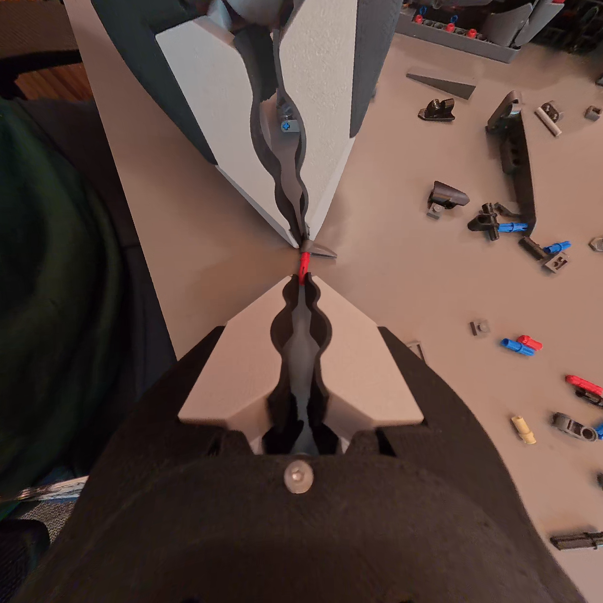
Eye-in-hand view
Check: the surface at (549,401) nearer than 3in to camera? No
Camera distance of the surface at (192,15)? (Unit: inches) 3.0
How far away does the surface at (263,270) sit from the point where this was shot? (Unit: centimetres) 15.8
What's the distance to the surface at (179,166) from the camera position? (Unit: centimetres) 17.8
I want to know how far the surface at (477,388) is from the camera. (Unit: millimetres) 138
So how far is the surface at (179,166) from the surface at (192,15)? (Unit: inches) 4.5
